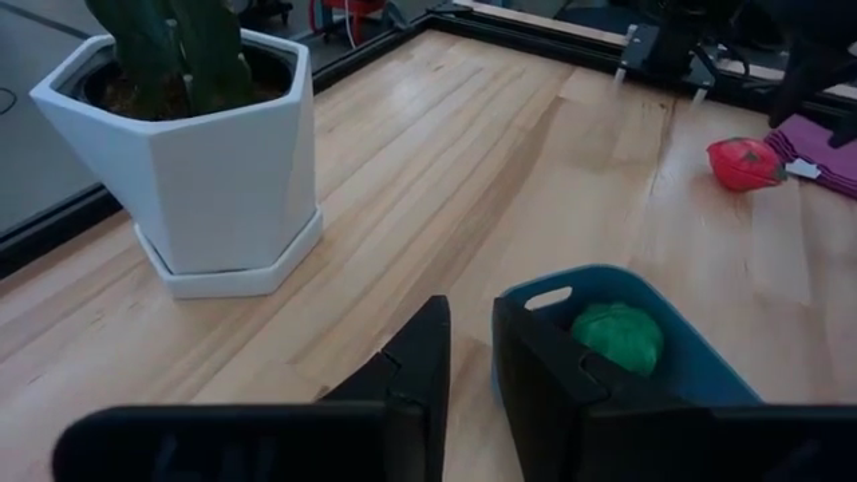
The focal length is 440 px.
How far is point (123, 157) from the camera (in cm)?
21.3
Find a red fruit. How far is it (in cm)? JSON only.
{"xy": [747, 168], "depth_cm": 40.6}
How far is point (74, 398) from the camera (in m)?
0.243
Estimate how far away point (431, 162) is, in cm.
43.4
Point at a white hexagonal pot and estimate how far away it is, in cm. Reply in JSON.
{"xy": [209, 174], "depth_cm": 22.7}
